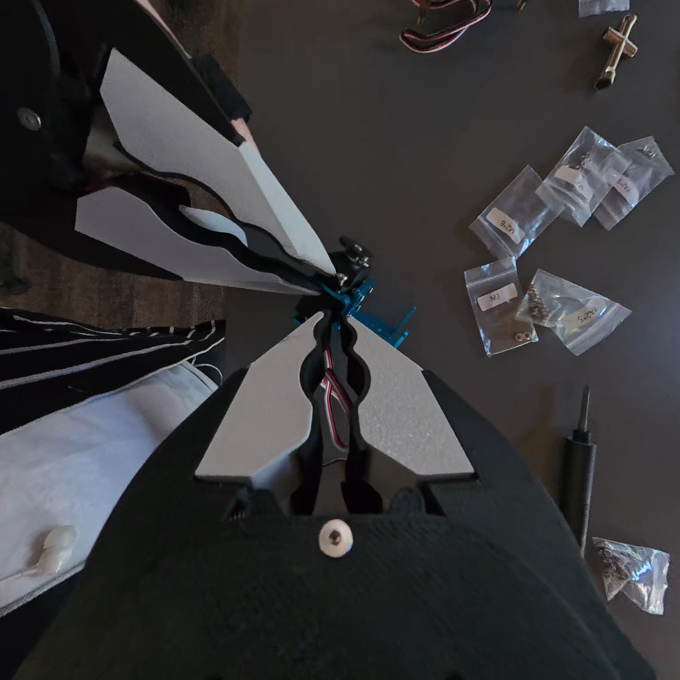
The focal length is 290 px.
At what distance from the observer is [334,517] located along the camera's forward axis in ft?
0.176

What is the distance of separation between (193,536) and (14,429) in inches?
7.31

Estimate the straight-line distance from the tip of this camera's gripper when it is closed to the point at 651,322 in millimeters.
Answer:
235

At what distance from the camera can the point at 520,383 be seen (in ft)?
0.681

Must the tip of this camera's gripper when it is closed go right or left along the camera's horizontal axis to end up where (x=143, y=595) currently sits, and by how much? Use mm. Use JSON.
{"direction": "left", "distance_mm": 28}

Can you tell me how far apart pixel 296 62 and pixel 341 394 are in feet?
0.746

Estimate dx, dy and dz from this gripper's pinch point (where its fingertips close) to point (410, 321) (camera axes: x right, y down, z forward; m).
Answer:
(0.052, 0.000, 0.052)

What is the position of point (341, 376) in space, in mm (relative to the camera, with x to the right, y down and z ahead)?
(1, 26, 205)

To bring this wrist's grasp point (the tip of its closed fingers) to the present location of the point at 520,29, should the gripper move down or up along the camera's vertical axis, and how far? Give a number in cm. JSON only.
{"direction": "up", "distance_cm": 20.2}

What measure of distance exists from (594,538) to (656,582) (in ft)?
0.168

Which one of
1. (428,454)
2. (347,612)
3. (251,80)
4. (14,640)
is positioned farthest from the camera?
(251,80)

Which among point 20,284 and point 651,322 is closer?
point 651,322

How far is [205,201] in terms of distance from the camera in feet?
3.921

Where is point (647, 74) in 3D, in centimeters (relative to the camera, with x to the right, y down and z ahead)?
(21.6, -18.6, 20.0)

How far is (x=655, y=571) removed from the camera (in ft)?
0.685

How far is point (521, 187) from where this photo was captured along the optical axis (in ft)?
0.658

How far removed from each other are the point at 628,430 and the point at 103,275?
1633 millimetres

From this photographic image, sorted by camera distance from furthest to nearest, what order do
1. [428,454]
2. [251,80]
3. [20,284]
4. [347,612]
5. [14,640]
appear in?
[20,284] > [251,80] > [14,640] > [428,454] > [347,612]

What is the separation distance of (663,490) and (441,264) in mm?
237

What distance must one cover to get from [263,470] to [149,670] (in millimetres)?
32

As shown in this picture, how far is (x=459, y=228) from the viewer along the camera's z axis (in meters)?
0.203

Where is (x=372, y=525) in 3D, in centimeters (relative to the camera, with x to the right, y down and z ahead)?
(0.6, 3.4, 5.2)

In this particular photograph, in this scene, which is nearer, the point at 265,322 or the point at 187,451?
the point at 187,451

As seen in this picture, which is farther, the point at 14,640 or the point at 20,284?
the point at 20,284

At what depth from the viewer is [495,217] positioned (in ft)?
0.658

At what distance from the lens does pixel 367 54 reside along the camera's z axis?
7.73 inches

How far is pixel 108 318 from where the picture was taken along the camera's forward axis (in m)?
1.238
